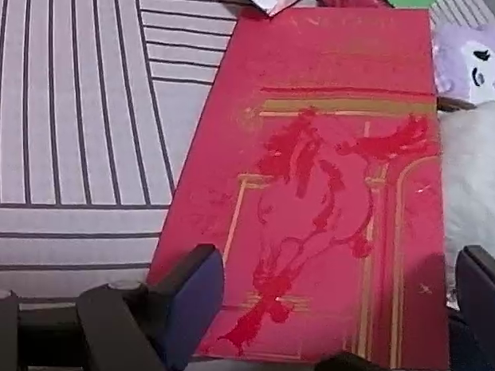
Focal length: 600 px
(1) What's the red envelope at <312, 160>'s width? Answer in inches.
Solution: about 3.5 inches
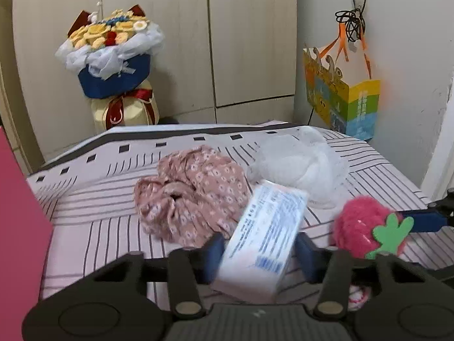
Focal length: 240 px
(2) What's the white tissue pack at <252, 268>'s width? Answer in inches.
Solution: about 1.4 inches
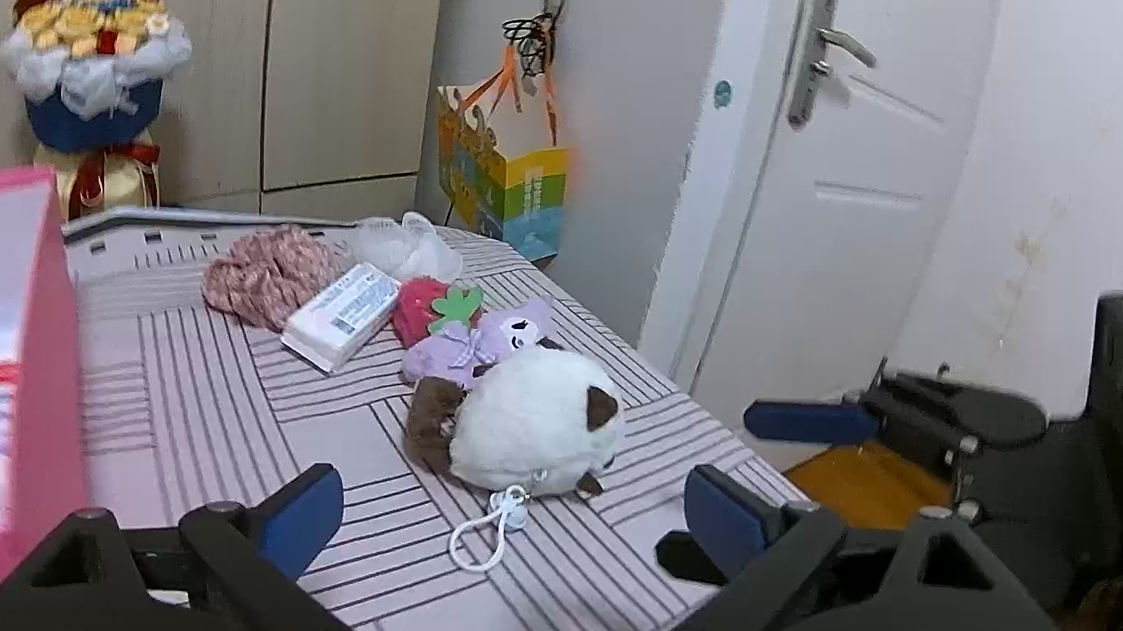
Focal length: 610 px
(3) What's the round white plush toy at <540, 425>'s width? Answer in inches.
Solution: about 3.1 inches
